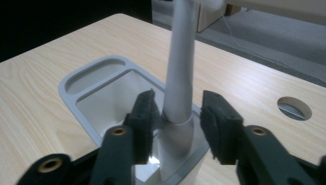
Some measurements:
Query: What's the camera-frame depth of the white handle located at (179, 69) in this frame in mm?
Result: 77 mm
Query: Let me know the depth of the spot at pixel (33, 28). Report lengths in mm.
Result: 670 mm
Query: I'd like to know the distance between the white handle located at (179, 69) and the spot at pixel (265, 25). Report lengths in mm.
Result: 2089 mm
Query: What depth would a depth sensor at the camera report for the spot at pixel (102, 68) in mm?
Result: 192 mm
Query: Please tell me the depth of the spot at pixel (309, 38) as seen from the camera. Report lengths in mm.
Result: 1552 mm
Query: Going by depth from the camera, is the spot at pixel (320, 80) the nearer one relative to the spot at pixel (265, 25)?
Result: Yes
